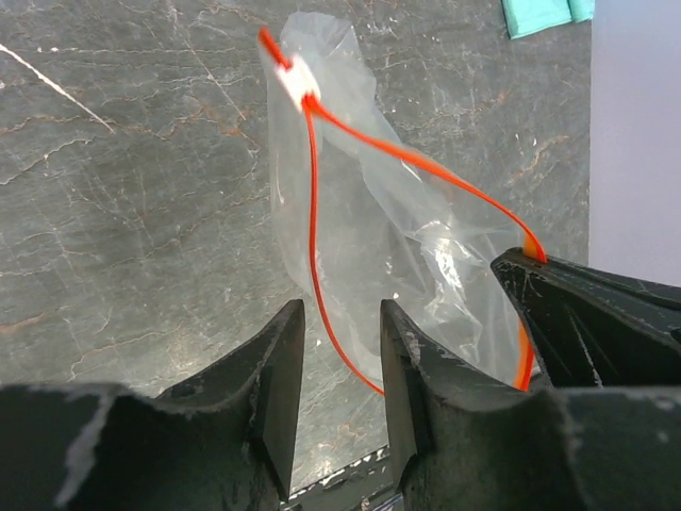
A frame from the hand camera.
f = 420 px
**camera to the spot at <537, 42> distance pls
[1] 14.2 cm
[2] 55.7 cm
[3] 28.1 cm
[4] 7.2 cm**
2

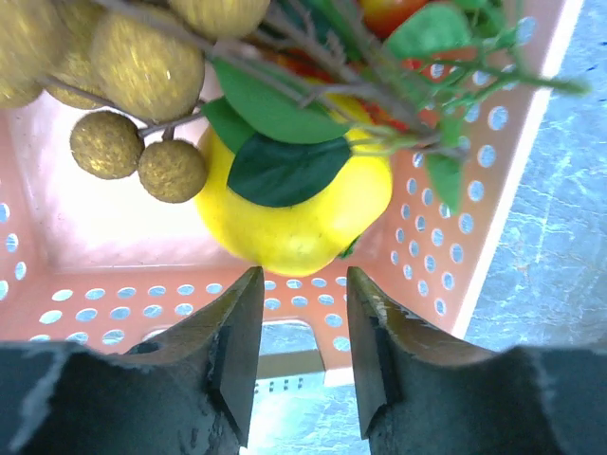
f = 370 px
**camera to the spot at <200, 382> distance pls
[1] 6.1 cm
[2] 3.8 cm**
1

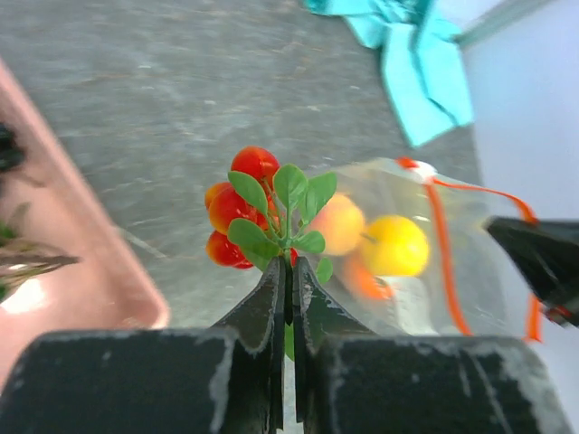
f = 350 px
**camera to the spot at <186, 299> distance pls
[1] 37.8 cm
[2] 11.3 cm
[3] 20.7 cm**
1

